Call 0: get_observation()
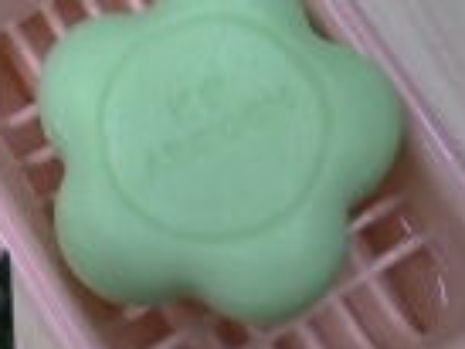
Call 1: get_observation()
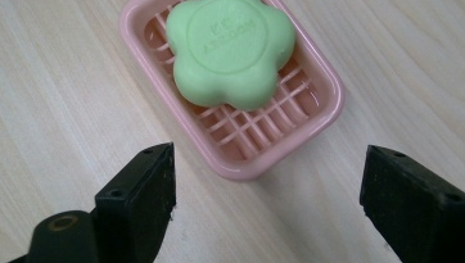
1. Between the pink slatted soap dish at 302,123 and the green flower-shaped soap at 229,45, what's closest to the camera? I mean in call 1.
the green flower-shaped soap
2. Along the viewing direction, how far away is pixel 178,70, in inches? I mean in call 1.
about 5.4 inches
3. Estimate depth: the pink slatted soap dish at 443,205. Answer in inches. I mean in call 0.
about 5.9 inches
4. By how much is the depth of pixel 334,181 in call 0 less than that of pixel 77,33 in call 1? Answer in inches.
2.8 inches
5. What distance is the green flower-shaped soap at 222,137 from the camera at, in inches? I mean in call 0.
about 4.9 inches
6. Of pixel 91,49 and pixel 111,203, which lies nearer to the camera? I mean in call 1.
pixel 111,203
